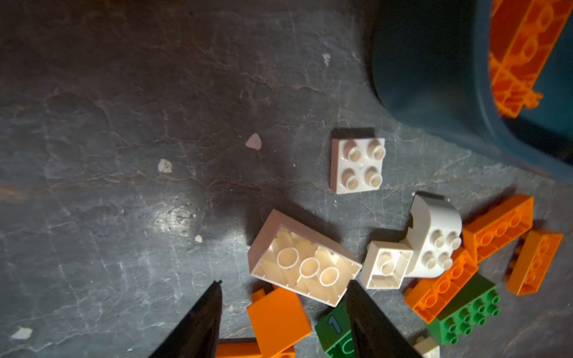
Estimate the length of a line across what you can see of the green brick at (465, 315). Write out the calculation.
True size ~ 7.0 cm
Opposite edges: (440, 343), (495, 284)
Size in pixels = sqrt((495 - 440)**2 + (343 - 284)**2) = 81 px
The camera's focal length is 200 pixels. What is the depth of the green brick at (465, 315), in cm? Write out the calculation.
Distance = focal length * true size / size in pixels = 200 * 7.0 / 81 = 17.3 cm
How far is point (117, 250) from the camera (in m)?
0.11
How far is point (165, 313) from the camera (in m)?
0.13
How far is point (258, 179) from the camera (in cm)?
12.0
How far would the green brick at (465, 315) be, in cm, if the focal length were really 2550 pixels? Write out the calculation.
Distance = focal length * true size / size in pixels = 2550 * 7.0 / 81 = 220.4 cm
